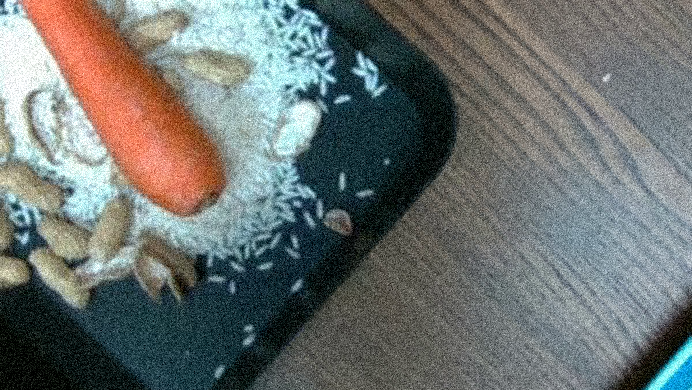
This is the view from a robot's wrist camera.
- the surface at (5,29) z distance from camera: 278 mm.
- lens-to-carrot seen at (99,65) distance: 245 mm.
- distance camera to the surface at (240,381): 274 mm.
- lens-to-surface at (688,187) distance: 262 mm.
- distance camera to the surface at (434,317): 273 mm.
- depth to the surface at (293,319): 272 mm.
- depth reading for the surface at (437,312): 272 mm.
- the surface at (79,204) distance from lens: 276 mm.
